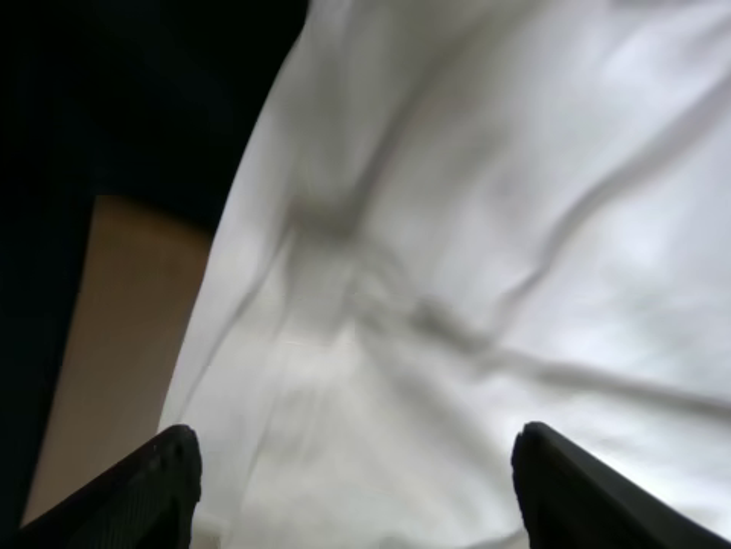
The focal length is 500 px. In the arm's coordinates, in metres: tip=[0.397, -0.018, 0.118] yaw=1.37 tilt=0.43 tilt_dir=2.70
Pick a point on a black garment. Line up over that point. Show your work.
Black garment: pixel (47, 101)
Spot straight below the gripper: (324, 339)
Gap right in the picture: about -0.111 m
Gap up in the picture: about 0.097 m
Picture right, in the arm's axes = (cos(yaw), sin(yaw)) = (cos(1.37), sin(1.37)) = (0.199, 0.980)
Picture up, in the arm's axes = (-sin(yaw), cos(yaw)) = (-0.980, 0.199)
Move = gap right * picture right + gap up * picture up = -0.111 * (0.199, 0.980) + 0.097 * (-0.980, 0.199) = (-0.117, -0.089) m
Goal = tip + move = (0.397, -0.018) + (-0.117, -0.089) = (0.280, -0.107) m
Distance to move = sqrt((-0.117)^2 + (-0.089)^2) = 0.147 m
Lined up before the move (within 0.02 m)? 0.147 >= 0.02, so no
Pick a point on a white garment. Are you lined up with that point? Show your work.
White garment: pixel (529, 238)
Spot straight below the gripper: (324, 339)
Gap right in the picture: about 0.096 m
Gap up in the picture: about 0.047 m
Picture right, in the arm's axes = (cos(yaw), sin(yaw)) = (cos(1.37), sin(1.37)) = (0.199, 0.980)
Picture up, in the arm's axes = (-sin(yaw), cos(yaw)) = (-0.980, 0.199)
Move = gap right * picture right + gap up * picture up = 0.096 * (0.199, 0.980) + 0.047 * (-0.980, 0.199) = (-0.027, 0.103) m
Goal = tip + move = (0.397, -0.018) + (-0.027, 0.103) = (0.370, 0.085) m
Distance to move = sqrt((-0.027)^2 + 0.103^2) = 0.106 m
Lined up (within 0.02 m)? 0.106 >= 0.02, so no
